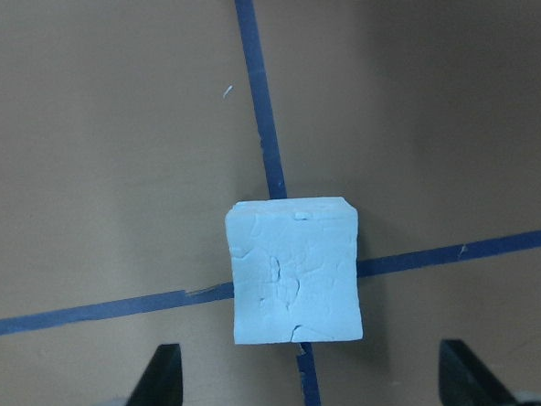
Question: Need to know the nearer one: the surface at x=253, y=280 or the surface at x=294, y=103.
Answer: surface at x=253, y=280

Question: Compute the depth of the surface at x=185, y=19 in camera coordinates. Answer in centimetres.
Answer: 23.6

Question: Quick one: depth of the surface at x=81, y=179? Answer in centimetres.
Answer: 24.9

Question: Looking at this photo, what's the depth of the surface at x=197, y=246? Answer in centimetres.
Answer: 25.2

